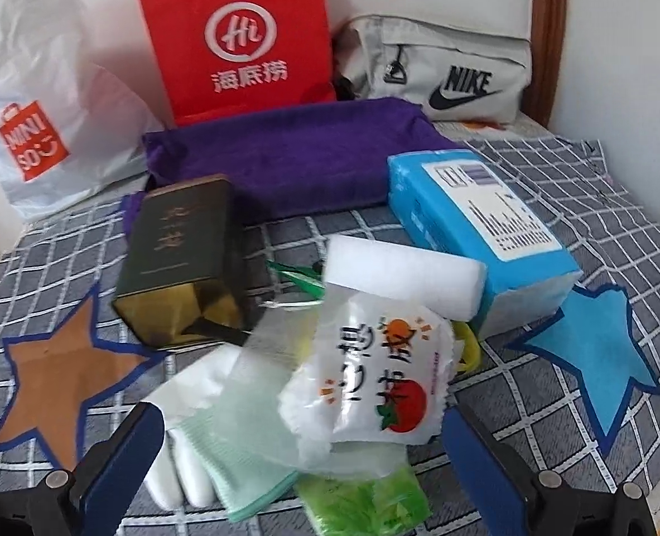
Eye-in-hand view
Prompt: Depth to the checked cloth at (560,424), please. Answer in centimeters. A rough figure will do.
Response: 17

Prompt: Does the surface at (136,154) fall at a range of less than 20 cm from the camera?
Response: No

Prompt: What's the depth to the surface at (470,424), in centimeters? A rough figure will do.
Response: 9

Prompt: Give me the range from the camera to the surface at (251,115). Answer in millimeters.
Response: 428

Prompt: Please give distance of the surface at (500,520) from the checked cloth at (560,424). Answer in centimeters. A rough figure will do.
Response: 16

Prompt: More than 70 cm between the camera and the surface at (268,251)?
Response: No

